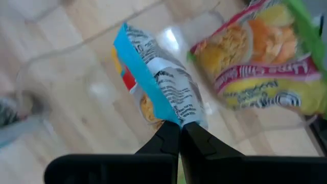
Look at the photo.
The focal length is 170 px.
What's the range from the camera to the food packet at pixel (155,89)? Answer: 9.5 cm.
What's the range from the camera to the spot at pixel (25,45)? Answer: 24.3 cm.
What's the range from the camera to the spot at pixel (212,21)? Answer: 24.4 cm.
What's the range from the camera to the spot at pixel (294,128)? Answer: 27.3 cm.
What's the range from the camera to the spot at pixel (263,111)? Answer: 26.8 cm.
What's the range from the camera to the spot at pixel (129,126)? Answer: 26.6 cm.
